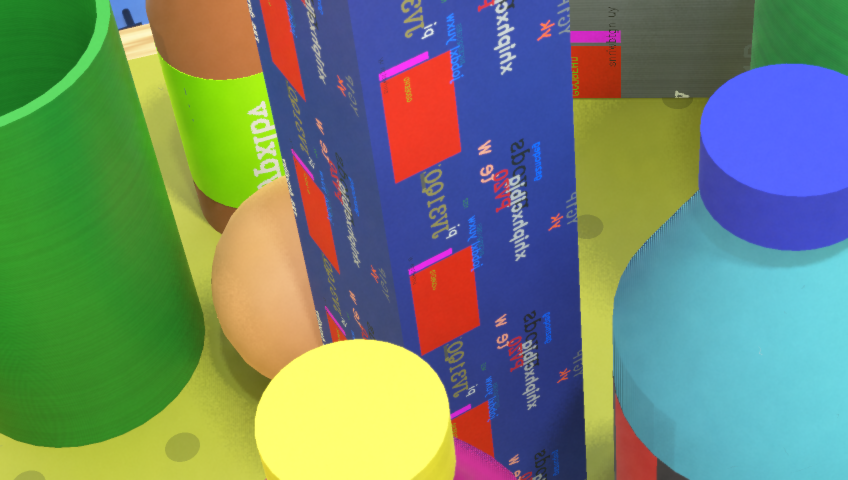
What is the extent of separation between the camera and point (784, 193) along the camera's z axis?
0.885 ft

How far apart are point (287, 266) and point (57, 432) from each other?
0.081 metres

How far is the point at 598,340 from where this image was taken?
456 millimetres

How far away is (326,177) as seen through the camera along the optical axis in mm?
333

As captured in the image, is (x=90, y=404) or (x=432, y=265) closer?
(x=432, y=265)

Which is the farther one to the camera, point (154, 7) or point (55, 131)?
point (154, 7)

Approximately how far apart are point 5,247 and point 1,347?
0.038m

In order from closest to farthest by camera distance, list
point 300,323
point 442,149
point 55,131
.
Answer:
1. point 442,149
2. point 55,131
3. point 300,323

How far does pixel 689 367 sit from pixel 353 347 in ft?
0.204

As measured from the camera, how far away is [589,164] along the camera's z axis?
1.632 ft

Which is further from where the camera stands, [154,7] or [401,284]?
[154,7]

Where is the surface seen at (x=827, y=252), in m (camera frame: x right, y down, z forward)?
(0.066, 0.002, 0.283)

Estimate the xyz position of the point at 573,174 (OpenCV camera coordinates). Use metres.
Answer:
(0.029, -0.013, 0.332)

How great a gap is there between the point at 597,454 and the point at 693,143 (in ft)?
0.364

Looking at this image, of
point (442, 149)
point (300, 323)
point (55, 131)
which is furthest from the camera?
point (300, 323)

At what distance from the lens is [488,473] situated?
0.959 feet

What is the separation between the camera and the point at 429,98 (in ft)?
0.973

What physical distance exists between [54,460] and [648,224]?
0.566 ft

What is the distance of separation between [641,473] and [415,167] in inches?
2.91

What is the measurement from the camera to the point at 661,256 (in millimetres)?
305

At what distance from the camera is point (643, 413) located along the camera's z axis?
312mm

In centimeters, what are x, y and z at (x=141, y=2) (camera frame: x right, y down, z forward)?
(-27.7, -23.3, 169.8)

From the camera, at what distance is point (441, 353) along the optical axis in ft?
1.138
